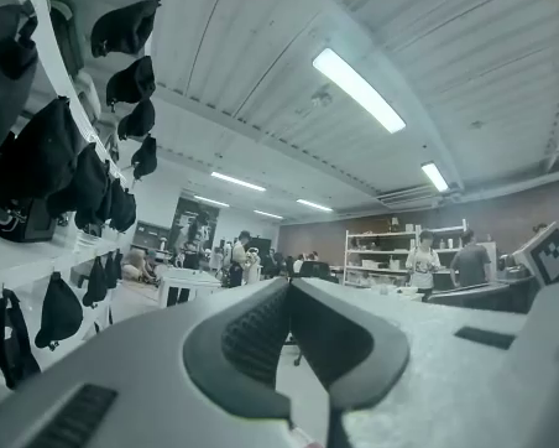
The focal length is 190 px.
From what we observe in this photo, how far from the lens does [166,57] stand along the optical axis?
1.308m

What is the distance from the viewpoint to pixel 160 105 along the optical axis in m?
2.067

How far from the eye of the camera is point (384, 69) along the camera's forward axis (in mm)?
1076

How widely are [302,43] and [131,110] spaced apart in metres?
1.441

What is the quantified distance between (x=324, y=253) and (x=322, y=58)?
4.353m

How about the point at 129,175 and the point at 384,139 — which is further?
the point at 384,139

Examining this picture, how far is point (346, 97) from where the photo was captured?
1666 millimetres

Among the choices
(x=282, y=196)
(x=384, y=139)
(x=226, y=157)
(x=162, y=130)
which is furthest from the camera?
(x=282, y=196)

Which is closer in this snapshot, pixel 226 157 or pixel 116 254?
pixel 116 254

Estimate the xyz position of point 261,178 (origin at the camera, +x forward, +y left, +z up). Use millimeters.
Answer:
(4285, 428, 1058)

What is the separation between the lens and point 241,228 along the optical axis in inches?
183.79

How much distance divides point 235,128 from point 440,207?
14.494ft

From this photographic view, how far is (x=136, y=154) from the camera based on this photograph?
987 mm

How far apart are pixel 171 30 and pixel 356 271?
546.8 centimetres

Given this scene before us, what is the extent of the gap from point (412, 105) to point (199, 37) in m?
2.172

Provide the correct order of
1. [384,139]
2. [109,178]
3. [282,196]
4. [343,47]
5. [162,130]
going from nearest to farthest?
[109,178] → [343,47] → [384,139] → [162,130] → [282,196]

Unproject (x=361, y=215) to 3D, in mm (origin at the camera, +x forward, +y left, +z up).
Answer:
(4593, -2118, 163)

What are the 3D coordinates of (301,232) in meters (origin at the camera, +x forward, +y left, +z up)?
(5.148, -0.593, -0.228)

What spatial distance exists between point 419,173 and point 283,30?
343.1 cm

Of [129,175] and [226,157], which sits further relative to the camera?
[226,157]

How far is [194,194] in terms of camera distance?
13.454 feet

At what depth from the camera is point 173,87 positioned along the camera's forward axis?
5.739ft

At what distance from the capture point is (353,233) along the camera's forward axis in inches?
182.54
